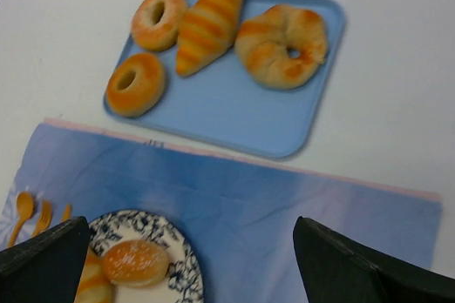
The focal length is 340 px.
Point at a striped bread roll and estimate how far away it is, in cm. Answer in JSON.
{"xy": [207, 29], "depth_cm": 44.5}
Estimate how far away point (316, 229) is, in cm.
12.2
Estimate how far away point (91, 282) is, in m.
0.411
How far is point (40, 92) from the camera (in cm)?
59.8
